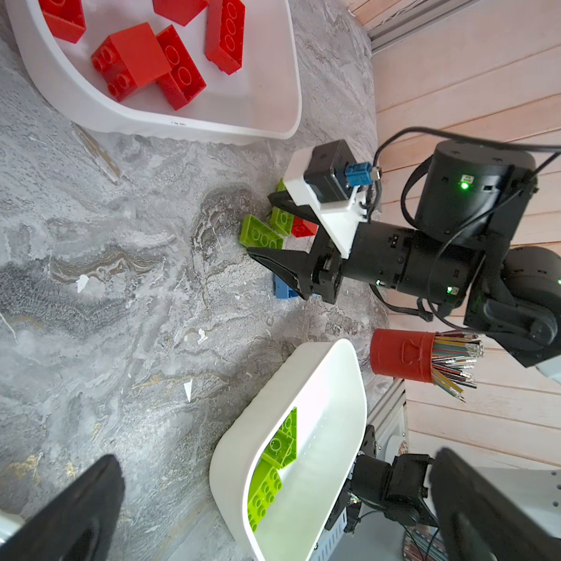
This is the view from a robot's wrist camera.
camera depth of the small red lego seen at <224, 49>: 310 millimetres
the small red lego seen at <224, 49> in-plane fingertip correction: 45 millimetres to the left; 147 millimetres up
